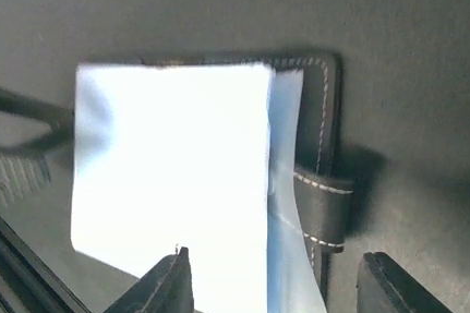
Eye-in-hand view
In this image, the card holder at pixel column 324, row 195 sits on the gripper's right.
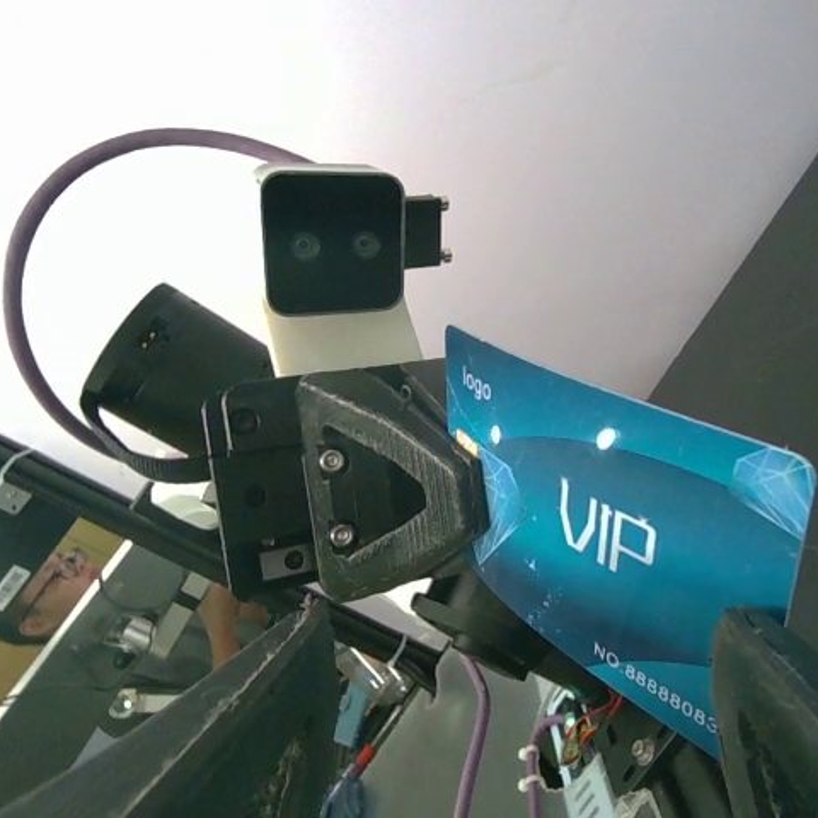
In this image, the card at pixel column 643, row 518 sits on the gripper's right.
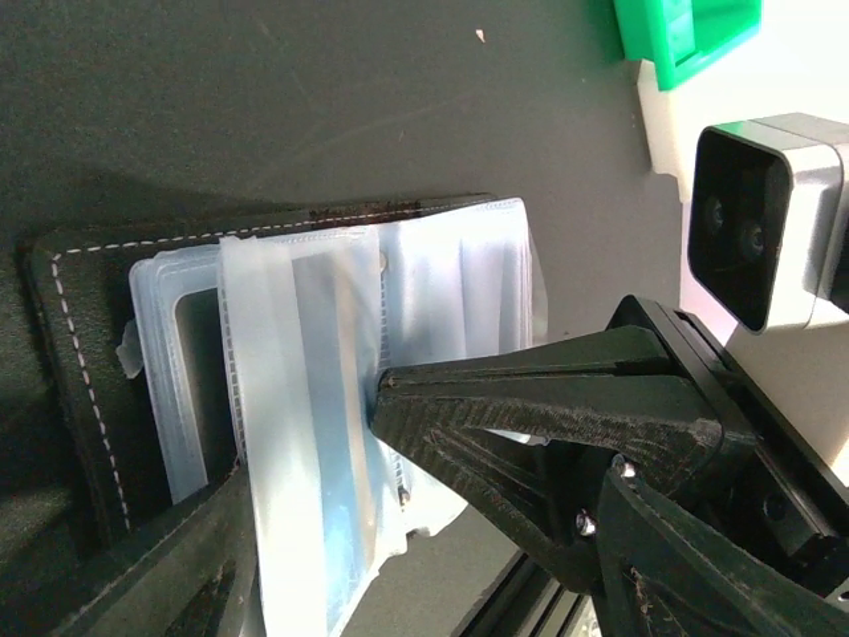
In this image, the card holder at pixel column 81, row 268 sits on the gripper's left.
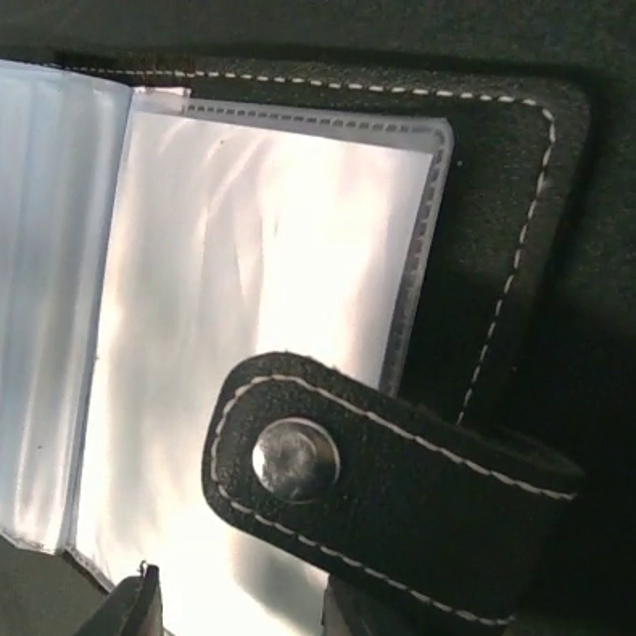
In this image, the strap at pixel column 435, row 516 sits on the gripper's right.
